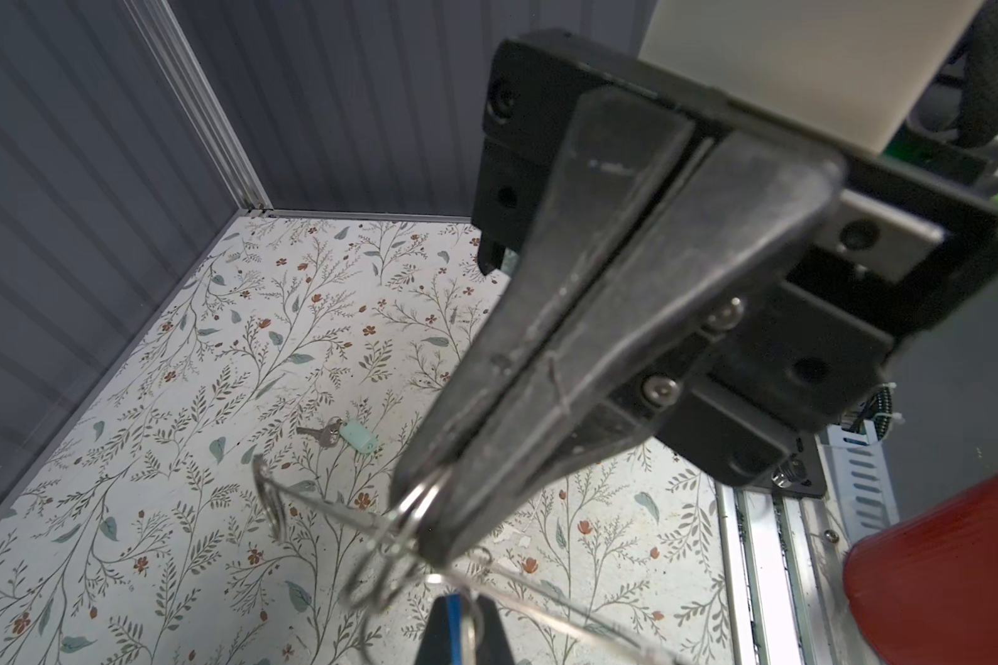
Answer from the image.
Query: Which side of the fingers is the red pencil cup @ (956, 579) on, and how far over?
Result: 28.2 cm to the right.
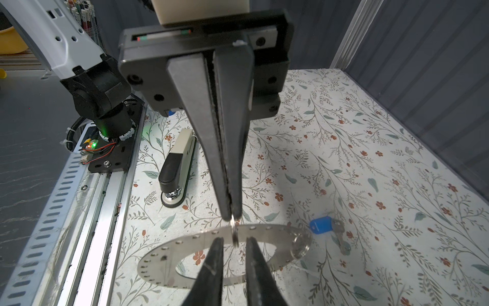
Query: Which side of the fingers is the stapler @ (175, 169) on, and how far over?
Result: 9.5 cm to the left.
